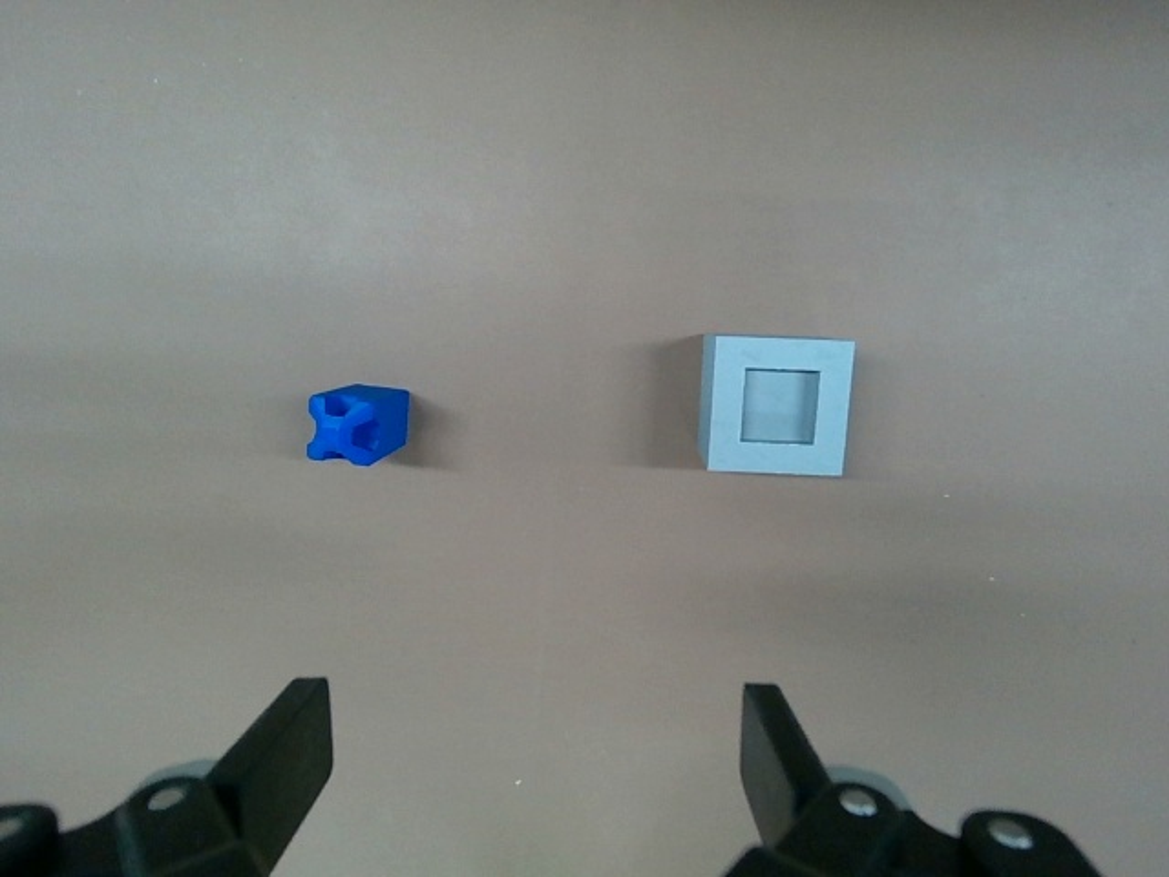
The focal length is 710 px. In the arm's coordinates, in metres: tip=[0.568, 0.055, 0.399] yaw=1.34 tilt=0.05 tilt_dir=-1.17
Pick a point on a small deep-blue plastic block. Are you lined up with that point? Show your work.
Small deep-blue plastic block: pixel (362, 421)
Where the gripper would land: (604, 426)
Error right in the picture ≈ -0.160 m
Error up in the picture ≈ 0.017 m
Picture right, in the arm's axes = (cos(yaw), sin(yaw)) = (cos(1.34), sin(1.34)) = (0.229, 0.973)
Picture up, in the arm's axes = (-sin(yaw), cos(yaw)) = (-0.973, 0.229)
Move = error right × picture right + error up × picture up = -0.160 × (0.229, 0.973) + 0.017 × (-0.973, 0.229) = (-0.053, -0.152) m
New position = tip + move = (0.568, 0.055) + (-0.053, -0.152) = (0.515, -0.097) m
Length of the move = √((-0.053)² + (-0.152)²) = 0.161 m
Lined up (within 0.02 m)? 0.161 ≥ 0.02, so no
